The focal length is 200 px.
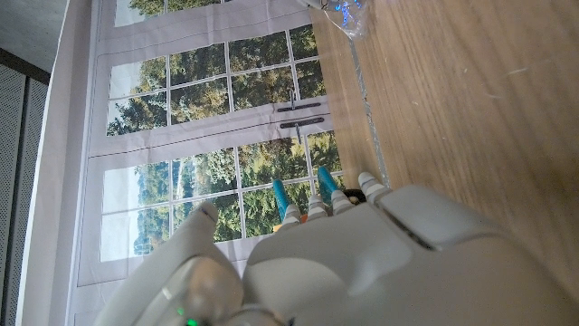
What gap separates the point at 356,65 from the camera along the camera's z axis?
0.306 m

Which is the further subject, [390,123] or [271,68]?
[271,68]

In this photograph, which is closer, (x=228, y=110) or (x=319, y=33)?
(x=319, y=33)

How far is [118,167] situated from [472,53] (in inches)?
30.27

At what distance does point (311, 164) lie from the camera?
0.549 metres

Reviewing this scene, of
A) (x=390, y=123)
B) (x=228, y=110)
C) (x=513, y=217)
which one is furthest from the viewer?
(x=228, y=110)

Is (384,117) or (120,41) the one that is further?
(120,41)

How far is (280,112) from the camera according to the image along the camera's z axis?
58.2cm

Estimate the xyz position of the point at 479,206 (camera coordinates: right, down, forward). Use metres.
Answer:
(0.125, 0.023, 0.130)

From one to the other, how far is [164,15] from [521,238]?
3.138 ft

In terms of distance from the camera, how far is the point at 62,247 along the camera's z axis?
55.0 centimetres

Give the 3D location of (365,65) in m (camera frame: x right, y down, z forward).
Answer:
(0.109, -0.128, 0.274)

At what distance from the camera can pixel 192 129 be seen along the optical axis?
0.599 m

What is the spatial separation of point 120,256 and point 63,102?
50.0 cm

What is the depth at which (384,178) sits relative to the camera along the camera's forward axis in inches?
10.78

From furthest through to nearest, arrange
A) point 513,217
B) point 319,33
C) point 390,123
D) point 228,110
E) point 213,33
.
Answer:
point 213,33, point 228,110, point 319,33, point 390,123, point 513,217

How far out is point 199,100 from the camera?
24.24 inches

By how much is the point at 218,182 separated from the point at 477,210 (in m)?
0.529

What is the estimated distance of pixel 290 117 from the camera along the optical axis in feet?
1.891

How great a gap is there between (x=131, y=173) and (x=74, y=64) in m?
0.441

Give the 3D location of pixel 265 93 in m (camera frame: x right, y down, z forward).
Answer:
(-0.058, -0.203, 0.598)

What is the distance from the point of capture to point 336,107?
1.590 ft

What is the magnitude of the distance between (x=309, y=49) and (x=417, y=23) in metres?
0.515
